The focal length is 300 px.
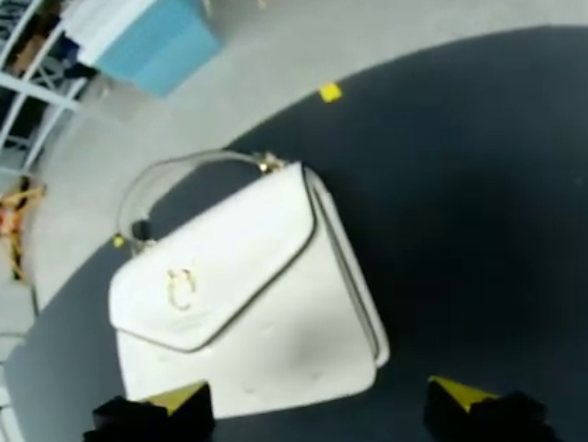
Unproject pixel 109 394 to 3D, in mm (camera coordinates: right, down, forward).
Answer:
(-249, 210, 285)

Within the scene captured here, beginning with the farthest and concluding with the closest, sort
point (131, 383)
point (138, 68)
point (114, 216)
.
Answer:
1. point (114, 216)
2. point (138, 68)
3. point (131, 383)

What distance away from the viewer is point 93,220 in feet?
5.385

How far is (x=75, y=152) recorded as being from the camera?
1.982m

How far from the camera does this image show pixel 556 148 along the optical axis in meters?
0.151

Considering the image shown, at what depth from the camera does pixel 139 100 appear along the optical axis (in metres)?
1.669

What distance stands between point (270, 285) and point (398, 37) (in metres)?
1.341

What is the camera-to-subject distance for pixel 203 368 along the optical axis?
0.522 feet

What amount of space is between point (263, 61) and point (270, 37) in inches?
7.05

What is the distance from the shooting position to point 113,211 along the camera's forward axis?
5.079 feet

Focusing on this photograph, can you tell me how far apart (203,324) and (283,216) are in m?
0.078

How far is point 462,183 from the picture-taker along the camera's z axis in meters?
0.178

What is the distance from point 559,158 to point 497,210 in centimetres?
7.2

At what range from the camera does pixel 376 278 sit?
0.621ft

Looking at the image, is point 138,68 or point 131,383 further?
point 138,68

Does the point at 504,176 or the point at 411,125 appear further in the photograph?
the point at 411,125

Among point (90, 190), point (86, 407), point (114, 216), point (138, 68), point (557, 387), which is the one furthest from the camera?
point (90, 190)

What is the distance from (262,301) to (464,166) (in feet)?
0.520

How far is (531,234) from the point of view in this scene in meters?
0.152

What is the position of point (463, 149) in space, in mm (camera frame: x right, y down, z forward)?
(116, -54, 181)

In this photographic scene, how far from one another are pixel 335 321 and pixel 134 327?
150 mm

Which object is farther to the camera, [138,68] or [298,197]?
[138,68]

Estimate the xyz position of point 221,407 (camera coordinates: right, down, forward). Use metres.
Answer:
(-0.046, 0.109, 0.150)
